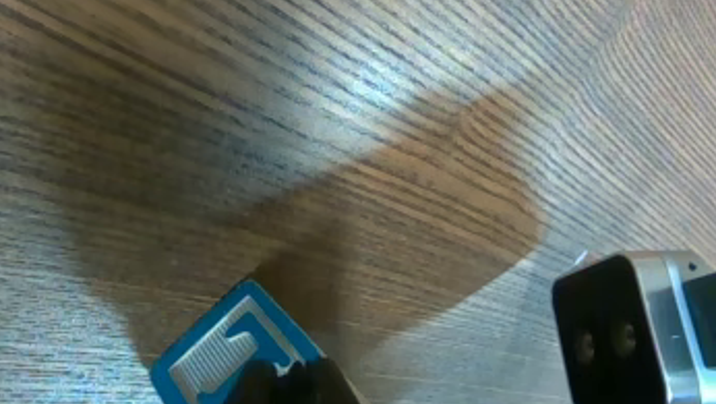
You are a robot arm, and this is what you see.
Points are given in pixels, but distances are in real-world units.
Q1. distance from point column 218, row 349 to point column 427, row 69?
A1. 7.4 centimeters

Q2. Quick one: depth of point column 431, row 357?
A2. 21.2 centimeters

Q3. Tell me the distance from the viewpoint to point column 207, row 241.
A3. 13.2 centimeters

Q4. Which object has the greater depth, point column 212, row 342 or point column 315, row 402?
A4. point column 212, row 342

